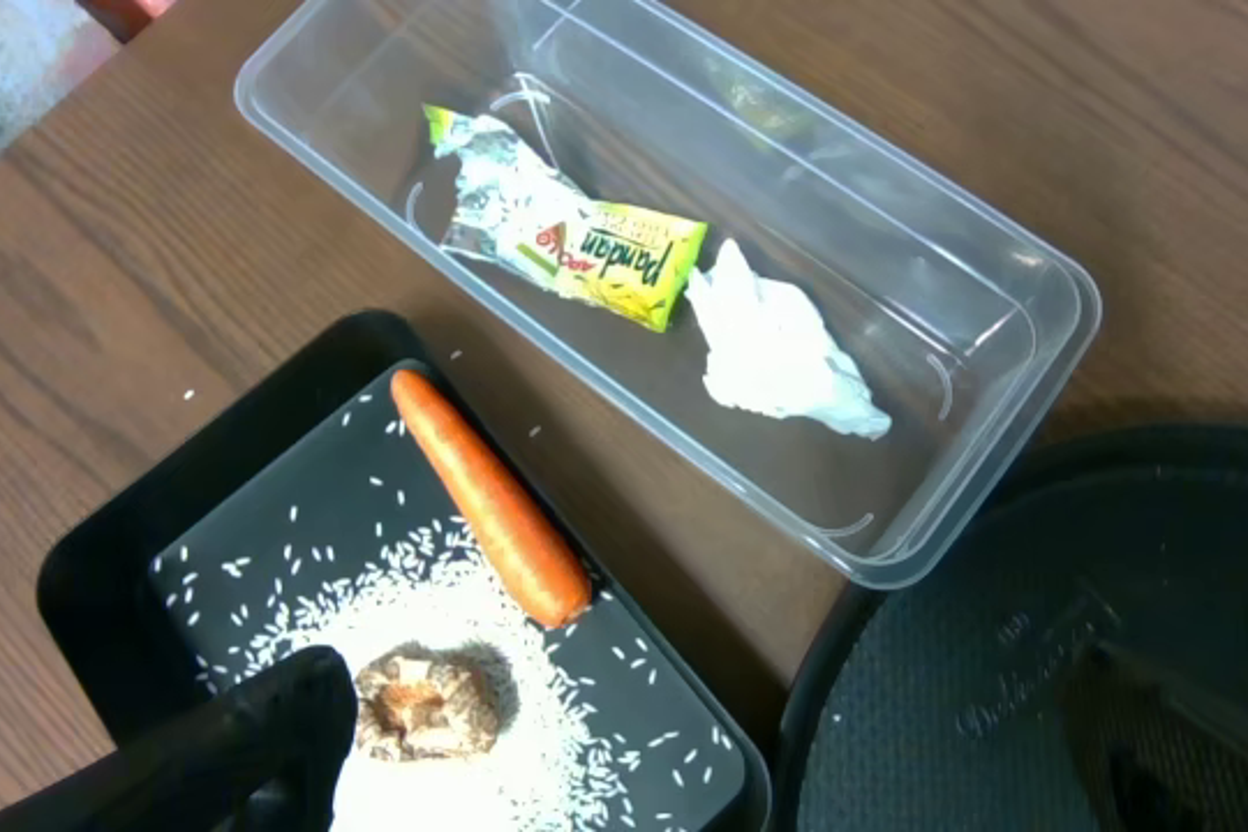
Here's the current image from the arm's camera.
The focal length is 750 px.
1. Slicing the image top to bottom at a point between the carrot and the white tissue, would the white tissue be in the left or right half?
right
2. Does a tool sliding straight from the carrot to the white tissue move toward the image's left edge?
no
3. Hit the shallow black tray at (102, 553) sideways toward the farthest side edge of the frame. Which way is that, right or left?
right
